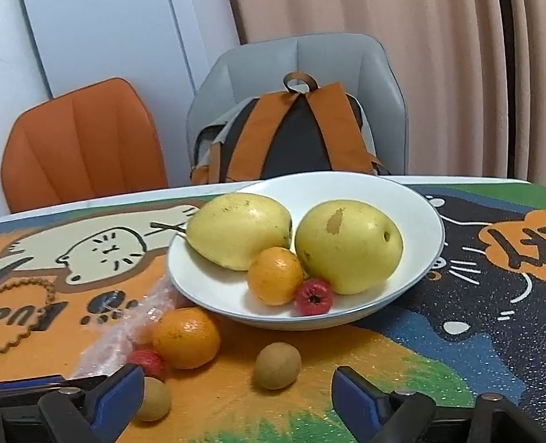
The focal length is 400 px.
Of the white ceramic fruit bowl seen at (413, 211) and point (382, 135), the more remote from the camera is point (382, 135).
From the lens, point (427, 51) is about 1286 mm away.
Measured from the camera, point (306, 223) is 264 mm away.
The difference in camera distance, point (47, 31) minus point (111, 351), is 772 mm.
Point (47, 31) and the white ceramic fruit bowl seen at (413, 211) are 1215 mm apart.
